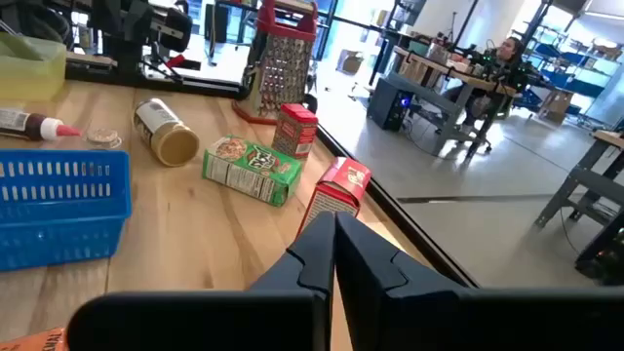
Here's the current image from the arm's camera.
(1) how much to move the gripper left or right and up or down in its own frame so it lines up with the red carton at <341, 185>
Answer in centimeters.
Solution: Right: 1.5 cm; down: 4.7 cm
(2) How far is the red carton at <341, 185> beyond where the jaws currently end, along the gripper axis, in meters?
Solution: 0.148 m
